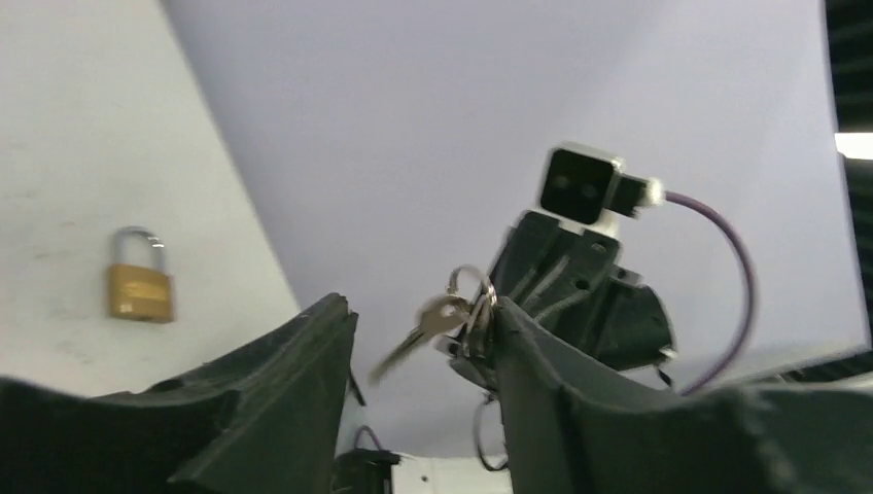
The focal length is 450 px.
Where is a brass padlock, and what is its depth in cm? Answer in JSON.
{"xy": [140, 293], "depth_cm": 42.4}
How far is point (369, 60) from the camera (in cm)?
69.2
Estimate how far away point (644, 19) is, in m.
0.672
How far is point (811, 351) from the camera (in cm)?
81.4
